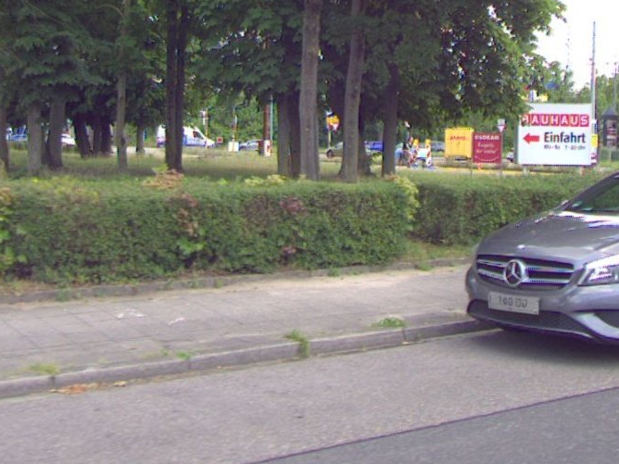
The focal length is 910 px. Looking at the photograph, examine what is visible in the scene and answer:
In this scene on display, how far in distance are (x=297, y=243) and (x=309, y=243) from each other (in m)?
0.13

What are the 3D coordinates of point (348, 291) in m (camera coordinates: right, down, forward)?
(0.35, 0.53, 8.90)

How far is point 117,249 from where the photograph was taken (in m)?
8.84

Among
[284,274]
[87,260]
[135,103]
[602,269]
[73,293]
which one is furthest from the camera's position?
[135,103]

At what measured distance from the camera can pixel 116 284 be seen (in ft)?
28.2

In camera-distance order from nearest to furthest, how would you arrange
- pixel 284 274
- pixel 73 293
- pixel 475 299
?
pixel 475 299 → pixel 73 293 → pixel 284 274

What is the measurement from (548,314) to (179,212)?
3681 mm

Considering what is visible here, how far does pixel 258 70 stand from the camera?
2520 cm

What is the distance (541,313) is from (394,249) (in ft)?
12.7

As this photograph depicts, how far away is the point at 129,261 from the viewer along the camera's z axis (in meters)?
8.69

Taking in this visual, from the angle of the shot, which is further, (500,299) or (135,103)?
(135,103)

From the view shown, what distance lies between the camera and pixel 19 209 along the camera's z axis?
808 cm

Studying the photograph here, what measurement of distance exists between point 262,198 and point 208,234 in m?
0.73

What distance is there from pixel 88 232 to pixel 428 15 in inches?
724

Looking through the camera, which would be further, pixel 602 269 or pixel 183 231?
pixel 183 231

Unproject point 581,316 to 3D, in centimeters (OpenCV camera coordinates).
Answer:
(189, 55, 669)

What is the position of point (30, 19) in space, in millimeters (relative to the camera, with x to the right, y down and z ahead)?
(-7894, -5721, 24713)

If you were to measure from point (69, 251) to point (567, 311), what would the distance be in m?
4.37

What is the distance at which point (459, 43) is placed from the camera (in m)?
28.7

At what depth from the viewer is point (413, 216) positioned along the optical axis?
12068mm

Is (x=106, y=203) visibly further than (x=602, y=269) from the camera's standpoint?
Yes

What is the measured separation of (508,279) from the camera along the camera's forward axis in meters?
7.07

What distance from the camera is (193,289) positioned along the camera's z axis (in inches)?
341
